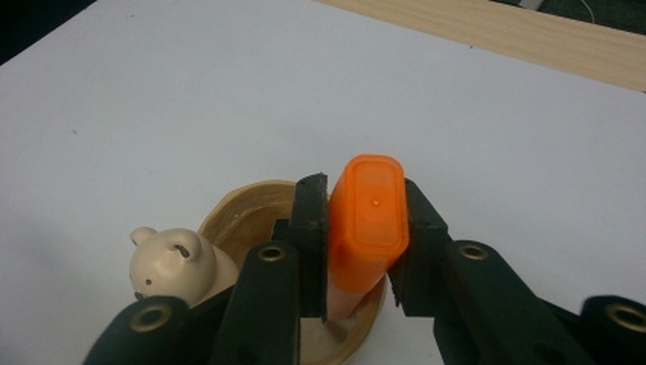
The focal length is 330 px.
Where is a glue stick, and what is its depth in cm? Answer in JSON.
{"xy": [369, 212], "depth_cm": 7.9}
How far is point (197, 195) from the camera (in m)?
0.232
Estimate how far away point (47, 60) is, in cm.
33.7
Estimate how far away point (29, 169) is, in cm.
26.4
